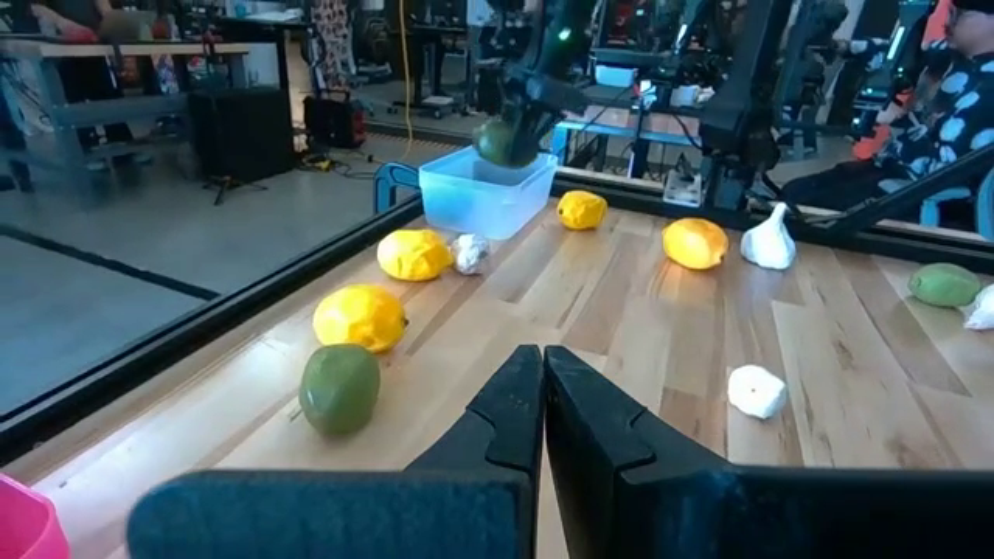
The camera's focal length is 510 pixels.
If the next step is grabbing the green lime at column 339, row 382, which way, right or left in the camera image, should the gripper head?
left
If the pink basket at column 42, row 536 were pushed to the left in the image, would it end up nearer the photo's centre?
no
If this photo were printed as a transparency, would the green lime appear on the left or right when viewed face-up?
left
